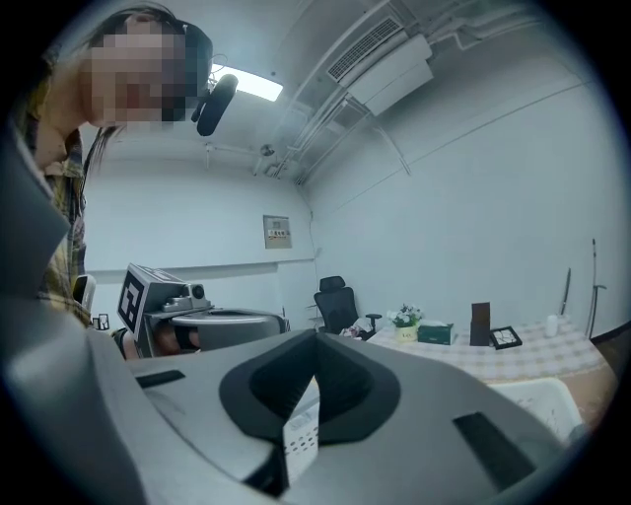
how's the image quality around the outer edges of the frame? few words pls dark, with heavy fisheye vignetting
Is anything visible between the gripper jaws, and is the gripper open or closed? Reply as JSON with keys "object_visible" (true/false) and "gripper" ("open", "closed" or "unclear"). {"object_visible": true, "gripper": "unclear"}
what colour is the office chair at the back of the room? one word black
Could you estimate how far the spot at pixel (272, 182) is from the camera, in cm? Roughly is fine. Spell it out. two hundred thirty-six centimetres
